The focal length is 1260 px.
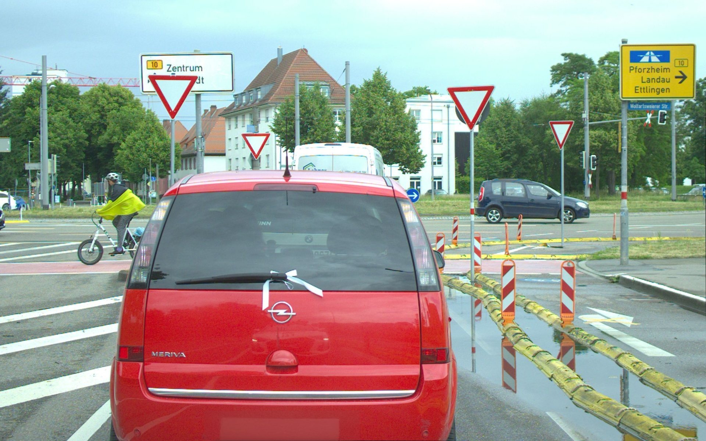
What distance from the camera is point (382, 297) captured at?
227 inches

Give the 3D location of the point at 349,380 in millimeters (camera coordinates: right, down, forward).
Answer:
(-5, 726, 5587)

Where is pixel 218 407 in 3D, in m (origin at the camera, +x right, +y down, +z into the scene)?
(-0.59, 0.84, 5.60)

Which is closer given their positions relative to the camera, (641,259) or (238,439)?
(238,439)

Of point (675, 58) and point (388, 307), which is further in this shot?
point (675, 58)

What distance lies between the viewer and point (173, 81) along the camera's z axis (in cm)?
2073

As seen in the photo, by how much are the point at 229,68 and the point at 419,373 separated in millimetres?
19706

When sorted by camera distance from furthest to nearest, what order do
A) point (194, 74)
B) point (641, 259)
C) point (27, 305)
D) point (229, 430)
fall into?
point (641, 259)
point (194, 74)
point (27, 305)
point (229, 430)

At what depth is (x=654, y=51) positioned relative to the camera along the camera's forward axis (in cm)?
2487

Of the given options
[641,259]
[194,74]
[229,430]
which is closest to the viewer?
[229,430]

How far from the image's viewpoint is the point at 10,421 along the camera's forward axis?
8381 millimetres

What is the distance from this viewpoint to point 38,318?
15.2m

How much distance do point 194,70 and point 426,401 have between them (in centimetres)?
1976

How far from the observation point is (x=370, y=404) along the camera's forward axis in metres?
5.69

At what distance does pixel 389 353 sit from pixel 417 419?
317 millimetres

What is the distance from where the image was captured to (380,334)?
5639mm

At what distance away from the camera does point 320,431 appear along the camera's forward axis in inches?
220

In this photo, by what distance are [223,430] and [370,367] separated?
2.31ft

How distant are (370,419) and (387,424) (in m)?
0.08

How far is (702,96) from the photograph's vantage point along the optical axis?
24.9 metres

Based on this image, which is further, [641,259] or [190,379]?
[641,259]

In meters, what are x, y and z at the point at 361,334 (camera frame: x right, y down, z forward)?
(0.05, 0.52, 5.61)

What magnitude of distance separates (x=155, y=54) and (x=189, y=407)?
64.9ft
